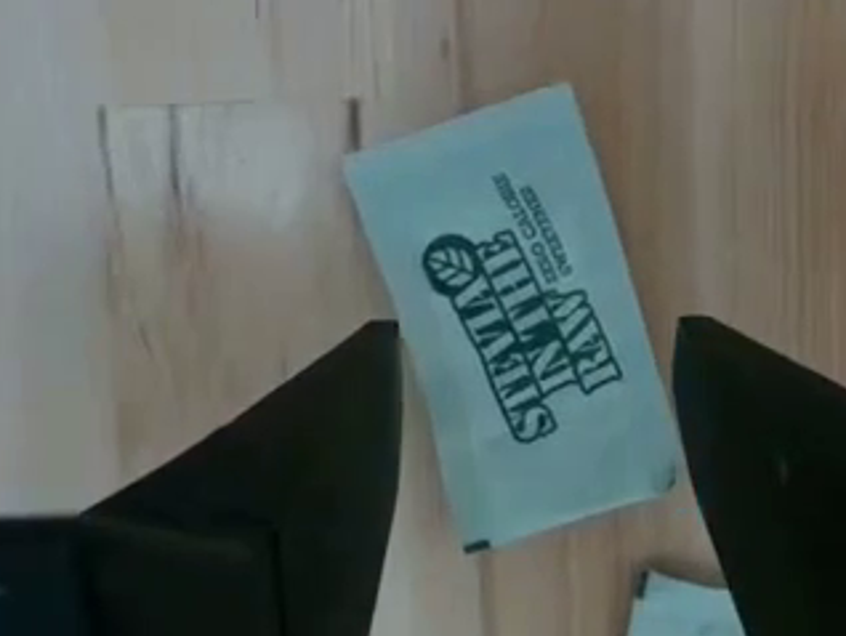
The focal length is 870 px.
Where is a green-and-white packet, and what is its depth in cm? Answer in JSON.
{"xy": [685, 626], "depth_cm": 13.0}
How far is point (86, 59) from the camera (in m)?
0.124
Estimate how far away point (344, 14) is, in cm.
12.4
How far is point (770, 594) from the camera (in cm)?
8.2
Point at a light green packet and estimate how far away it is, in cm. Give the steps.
Location: (482, 208)
Opposite edges: (456, 121), (579, 518)
Size in the image = √((579 - 456)² + (518 - 121)²) = 416 px
Actual size ≈ 6.2 cm
Distance = focal length · actual size / size in the image = 870 · 6.2 / 416 = 13.0 cm
